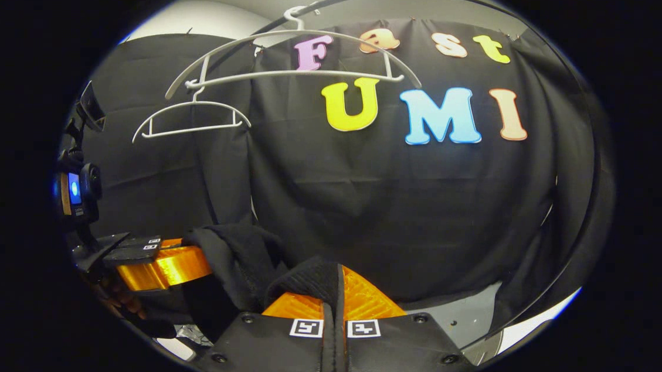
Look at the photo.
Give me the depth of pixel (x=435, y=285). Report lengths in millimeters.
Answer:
798
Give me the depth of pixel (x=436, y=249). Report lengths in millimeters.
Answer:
770
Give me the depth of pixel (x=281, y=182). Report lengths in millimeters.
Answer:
1014
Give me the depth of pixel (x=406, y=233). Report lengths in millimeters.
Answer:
816
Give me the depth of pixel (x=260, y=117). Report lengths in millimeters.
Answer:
1031
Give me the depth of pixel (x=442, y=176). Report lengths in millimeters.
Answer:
714
